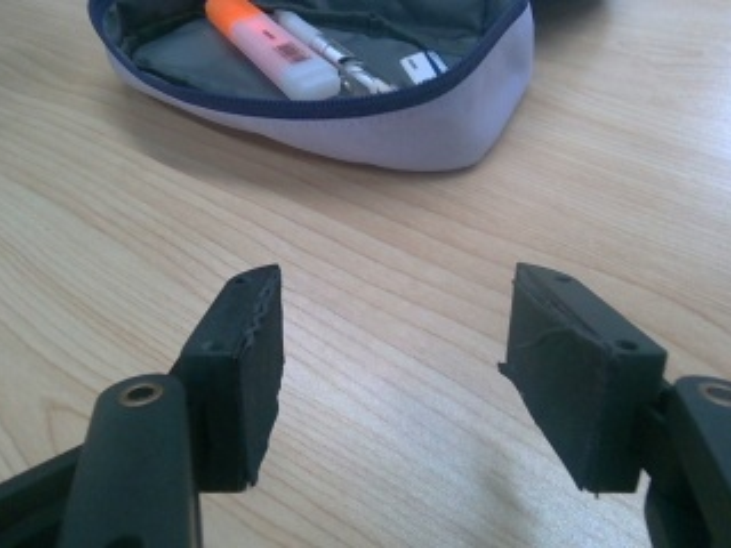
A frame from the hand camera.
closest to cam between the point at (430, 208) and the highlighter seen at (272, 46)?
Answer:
The point at (430, 208), by the look of it.
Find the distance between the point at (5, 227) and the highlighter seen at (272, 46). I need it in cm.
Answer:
I get 14.7 centimeters.
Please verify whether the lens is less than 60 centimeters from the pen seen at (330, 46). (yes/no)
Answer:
yes
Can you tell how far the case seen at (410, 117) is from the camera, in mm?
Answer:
Its depth is about 175 millimeters.
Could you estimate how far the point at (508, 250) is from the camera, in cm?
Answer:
It's about 17.2 centimeters away.
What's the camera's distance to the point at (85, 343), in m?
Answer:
0.167 meters, roughly.
